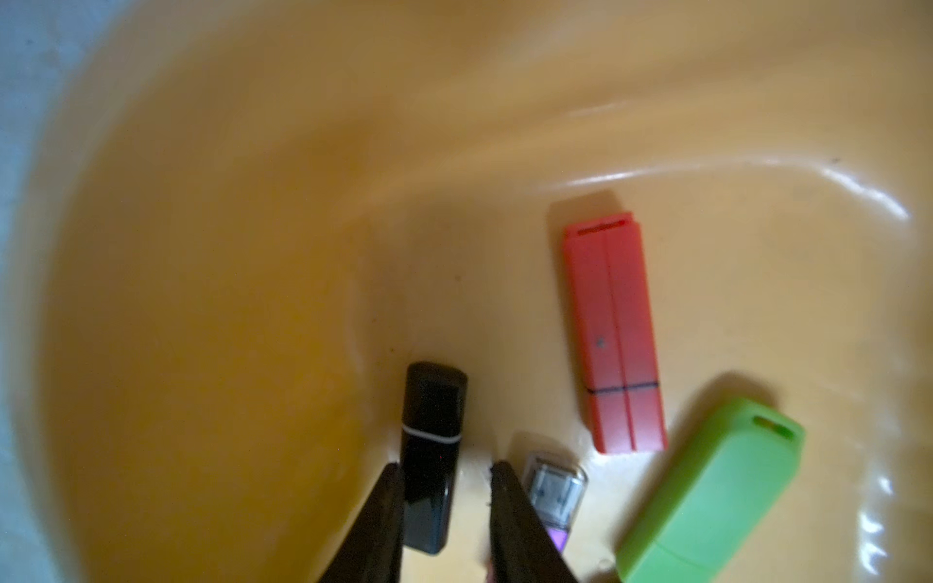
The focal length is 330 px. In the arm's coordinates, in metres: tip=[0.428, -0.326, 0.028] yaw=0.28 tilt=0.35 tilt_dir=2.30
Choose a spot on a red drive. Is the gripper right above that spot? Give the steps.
Red drive: pixel (613, 329)
Going straight down, the gripper lands at: (457, 476)
Gap right in the image ~ 0.040 m
Gap up in the image ~ 0.044 m
Image right, in the arm's axes = (cos(yaw), sin(yaw)) = (cos(0.28), sin(0.28)) = (0.961, 0.276)
Image up, in the arm's axes = (-sin(yaw), cos(yaw)) = (-0.276, 0.961)
Move = gap right * image right + gap up * image up = 0.040 * (0.961, 0.276) + 0.044 * (-0.276, 0.961) = (0.026, 0.053) m
New position = tip + move = (0.428, -0.326) + (0.026, 0.053) = (0.454, -0.273) m
Length of the move = sqrt(0.026**2 + 0.053**2) = 0.059 m
Lined up (within 0.02 m)? 0.059 >= 0.02, so no
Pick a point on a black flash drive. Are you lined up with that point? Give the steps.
Black flash drive: pixel (433, 404)
Going straight down, the gripper lands at: (457, 476)
Gap right in the image ~ -0.006 m
Gap up in the image ~ 0.022 m
Image right, in the arm's axes = (cos(yaw), sin(yaw)) = (cos(0.28), sin(0.28)) = (0.961, 0.276)
Image up, in the arm's axes = (-sin(yaw), cos(yaw)) = (-0.276, 0.961)
Move = gap right * image right + gap up * image up = -0.006 * (0.961, 0.276) + 0.022 * (-0.276, 0.961) = (-0.012, 0.019) m
New position = tip + move = (0.428, -0.326) + (-0.012, 0.019) = (0.416, -0.307) m
Length of the move = sqrt((-0.012)**2 + 0.019**2) = 0.022 m
Lined up (within 0.02 m)? 0.022 >= 0.02, so no
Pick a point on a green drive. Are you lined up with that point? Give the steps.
Green drive: pixel (717, 484)
Going straight down, the gripper lands at: (457, 476)
Gap right in the image ~ 0.067 m
Gap up in the image ~ 0.008 m, ignoring height (the point only appears below the landing spot because of the viewpoint)
Image right, in the arm's axes = (cos(yaw), sin(yaw)) = (cos(0.28), sin(0.28)) = (0.961, 0.276)
Image up, in the arm's axes = (-sin(yaw), cos(yaw)) = (-0.276, 0.961)
Move = gap right * image right + gap up * image up = 0.067 * (0.961, 0.276) + 0.008 * (-0.276, 0.961) = (0.062, 0.026) m
New position = tip + move = (0.428, -0.326) + (0.062, 0.026) = (0.490, -0.300) m
Length of the move = sqrt(0.062**2 + 0.026**2) = 0.067 m
Lined up (within 0.02 m)? 0.067 >= 0.02, so no
